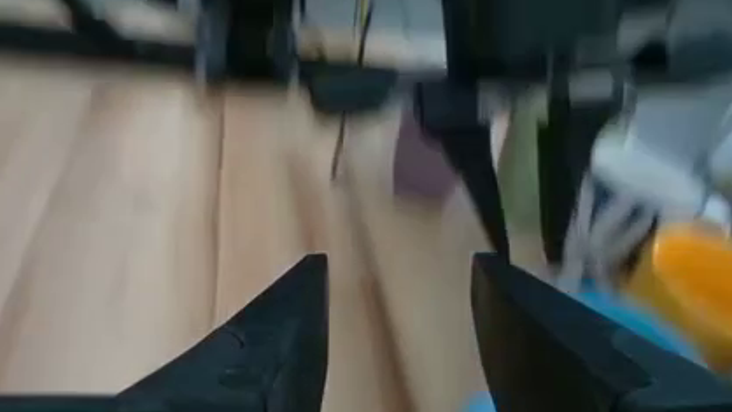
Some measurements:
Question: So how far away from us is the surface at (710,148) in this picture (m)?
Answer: Around 2.570 metres

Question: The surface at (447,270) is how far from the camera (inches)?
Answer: Around 17.2 inches

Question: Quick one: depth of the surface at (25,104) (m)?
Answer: Around 0.552 metres

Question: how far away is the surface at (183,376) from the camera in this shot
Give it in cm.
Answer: Around 6.3 centimetres

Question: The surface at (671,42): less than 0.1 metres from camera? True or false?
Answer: False

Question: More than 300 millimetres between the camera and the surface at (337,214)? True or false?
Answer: True

